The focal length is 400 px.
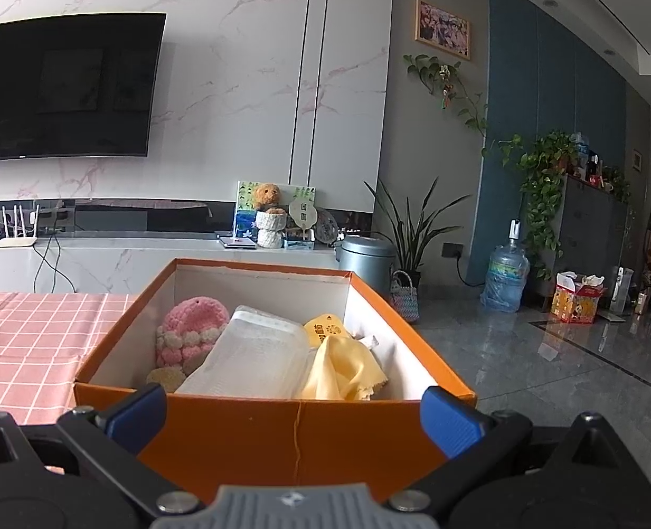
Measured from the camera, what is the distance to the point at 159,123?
1640mm

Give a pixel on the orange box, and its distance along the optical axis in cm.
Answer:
(281, 433), 17.4 cm

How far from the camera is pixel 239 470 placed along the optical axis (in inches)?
6.86

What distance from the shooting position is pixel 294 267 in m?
0.468

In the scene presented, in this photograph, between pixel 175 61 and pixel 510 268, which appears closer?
pixel 175 61

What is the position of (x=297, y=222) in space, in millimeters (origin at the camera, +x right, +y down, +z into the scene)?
(-132, -201, 1888)

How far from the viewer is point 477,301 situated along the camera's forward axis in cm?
245.0

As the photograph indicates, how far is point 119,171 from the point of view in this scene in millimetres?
1618

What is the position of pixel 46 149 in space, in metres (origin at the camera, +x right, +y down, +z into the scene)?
(-1.210, -0.539, 1.375)

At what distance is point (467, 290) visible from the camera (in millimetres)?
2501

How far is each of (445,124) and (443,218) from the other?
1.876ft

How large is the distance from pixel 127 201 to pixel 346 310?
155.8cm

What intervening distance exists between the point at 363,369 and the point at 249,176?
1.699 m

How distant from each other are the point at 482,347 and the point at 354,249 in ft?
2.495

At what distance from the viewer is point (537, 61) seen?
2.328 meters

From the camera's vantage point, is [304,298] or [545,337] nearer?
[304,298]

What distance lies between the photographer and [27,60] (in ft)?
4.021

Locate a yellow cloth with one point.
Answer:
(341,369)

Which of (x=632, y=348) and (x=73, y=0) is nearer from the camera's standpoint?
(x=73, y=0)

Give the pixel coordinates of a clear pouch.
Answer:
(255, 357)

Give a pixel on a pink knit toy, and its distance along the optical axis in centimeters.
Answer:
(189, 331), 36.0 centimeters
